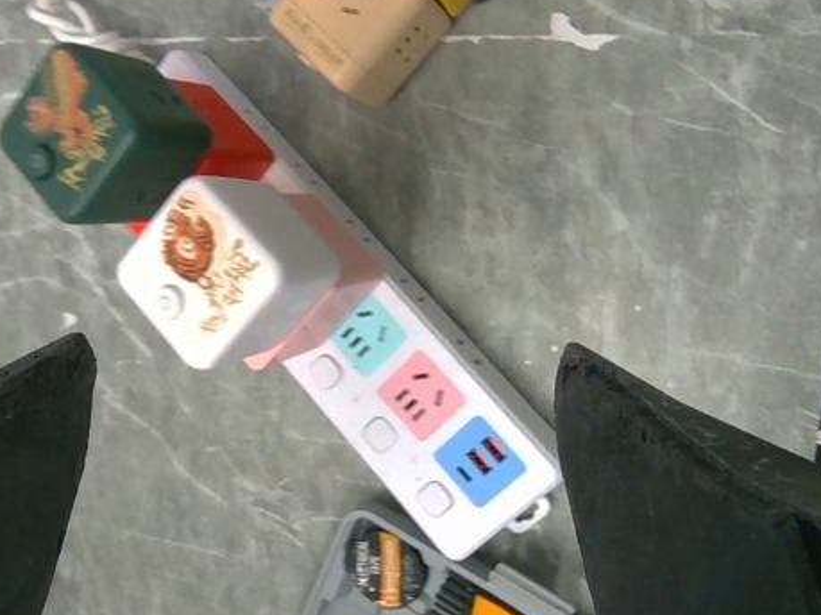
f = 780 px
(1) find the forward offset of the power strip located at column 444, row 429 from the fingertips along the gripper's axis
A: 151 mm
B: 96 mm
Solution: B
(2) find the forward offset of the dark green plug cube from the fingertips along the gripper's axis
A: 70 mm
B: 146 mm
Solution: B
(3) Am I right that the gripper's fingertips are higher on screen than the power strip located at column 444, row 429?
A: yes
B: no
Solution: A
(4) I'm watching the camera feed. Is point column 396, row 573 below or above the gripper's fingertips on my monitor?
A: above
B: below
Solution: B
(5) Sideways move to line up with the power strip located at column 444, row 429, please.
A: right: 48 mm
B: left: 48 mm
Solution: A
